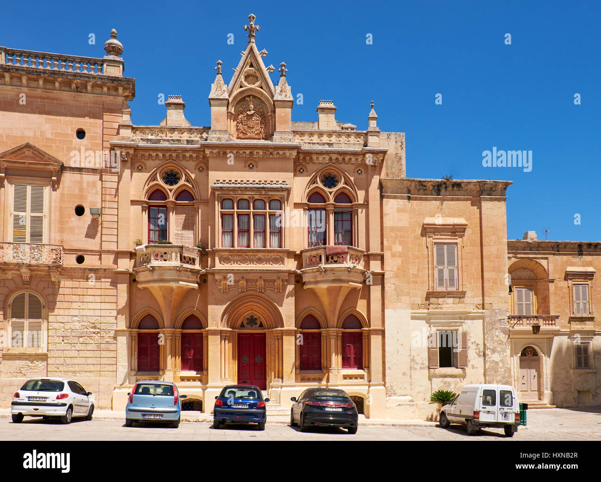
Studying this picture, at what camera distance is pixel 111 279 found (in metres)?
28.3

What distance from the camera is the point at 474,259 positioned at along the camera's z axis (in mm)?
30641

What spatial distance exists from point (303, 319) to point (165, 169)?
929 cm

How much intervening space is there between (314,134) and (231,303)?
8.75 metres

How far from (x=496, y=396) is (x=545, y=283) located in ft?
59.0

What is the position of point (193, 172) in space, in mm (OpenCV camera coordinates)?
(-4901, -3133, 29438)

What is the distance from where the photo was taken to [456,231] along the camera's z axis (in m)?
30.7

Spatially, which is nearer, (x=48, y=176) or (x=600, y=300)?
(x=48, y=176)

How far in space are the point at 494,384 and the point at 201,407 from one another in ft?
41.3

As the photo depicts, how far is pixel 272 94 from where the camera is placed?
98.7 feet

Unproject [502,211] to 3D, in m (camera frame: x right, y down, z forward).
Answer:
(9.74, -1.43, 31.02)

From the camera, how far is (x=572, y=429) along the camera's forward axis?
25953mm

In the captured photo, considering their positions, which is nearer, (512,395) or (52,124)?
(512,395)

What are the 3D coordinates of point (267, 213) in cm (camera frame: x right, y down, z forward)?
(-147, -125, 2902)

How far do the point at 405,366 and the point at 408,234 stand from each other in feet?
20.0

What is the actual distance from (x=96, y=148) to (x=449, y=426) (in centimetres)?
1932

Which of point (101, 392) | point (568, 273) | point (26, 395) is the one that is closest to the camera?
point (26, 395)

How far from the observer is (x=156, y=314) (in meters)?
28.4

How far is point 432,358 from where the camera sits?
2959 cm

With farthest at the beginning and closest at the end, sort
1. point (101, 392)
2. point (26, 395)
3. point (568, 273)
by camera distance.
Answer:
point (568, 273) → point (101, 392) → point (26, 395)

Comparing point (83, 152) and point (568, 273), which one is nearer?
point (83, 152)

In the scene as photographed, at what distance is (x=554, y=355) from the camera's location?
36.7 meters
